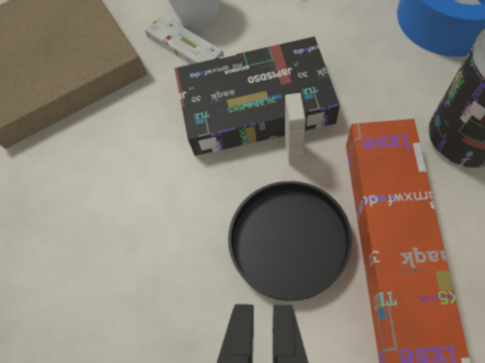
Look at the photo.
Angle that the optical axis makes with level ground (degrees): 64
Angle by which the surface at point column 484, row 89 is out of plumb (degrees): 0
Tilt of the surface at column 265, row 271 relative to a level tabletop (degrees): 0
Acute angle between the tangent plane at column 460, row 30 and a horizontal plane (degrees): 90
